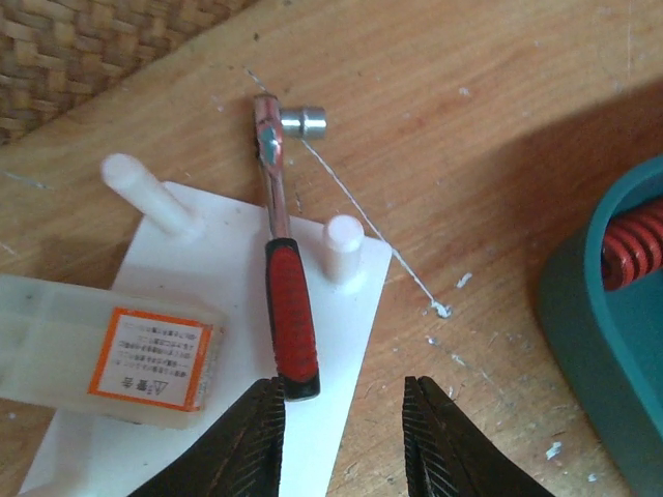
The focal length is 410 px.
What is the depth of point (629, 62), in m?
0.236
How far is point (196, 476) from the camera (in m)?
0.054
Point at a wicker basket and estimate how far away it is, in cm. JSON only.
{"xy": [65, 49], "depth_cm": 19.3}
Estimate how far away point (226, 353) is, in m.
0.177
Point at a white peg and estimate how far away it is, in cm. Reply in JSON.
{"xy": [125, 175], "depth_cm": 13.5}
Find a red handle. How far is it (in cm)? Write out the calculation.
Location: (291, 320)
Opposite edges: (282, 239), (300, 398)
Apparent size = √((300 - 282)² + (398 - 239)²) = 160 px
Real size ≈ 6.6 cm
Depth = focal length × real size / apparent size = 410 × 6.6 / 160 = 16.9 cm
